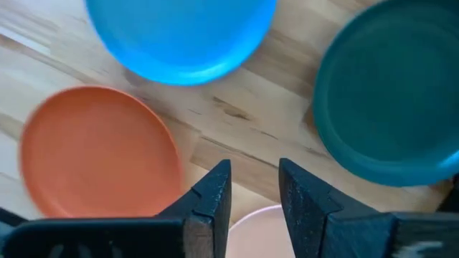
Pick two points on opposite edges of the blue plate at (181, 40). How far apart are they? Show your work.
True span ≈ 16.4 cm
Edge pixels: (104, 43), (259, 43)
Span in the image = 259 − 104 = 155 px
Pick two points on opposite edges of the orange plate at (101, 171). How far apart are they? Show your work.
True span ≈ 18.7 cm
Edge pixels: (20, 151), (176, 151)
Span in the image = 176 − 20 = 156 px
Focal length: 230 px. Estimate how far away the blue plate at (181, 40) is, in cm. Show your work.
Distance = focal length × true span ÷ span in the image = 230 × 16.4 ÷ 155 = 24.3 cm
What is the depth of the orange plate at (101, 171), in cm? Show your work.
Distance = focal length × true span ÷ span in the image = 230 × 18.7 ÷ 156 = 27.6 cm
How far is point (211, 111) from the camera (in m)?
0.282
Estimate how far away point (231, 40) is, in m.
0.255
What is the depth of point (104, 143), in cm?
29.1
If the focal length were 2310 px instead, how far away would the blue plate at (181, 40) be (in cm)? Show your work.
Distance = focal length × true span ÷ span in the image = 2310 × 16.4 ÷ 155 = 244.4 cm
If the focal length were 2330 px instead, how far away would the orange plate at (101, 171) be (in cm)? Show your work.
Distance = focal length × true span ÷ span in the image = 2330 × 18.7 ÷ 156 = 279.3 cm
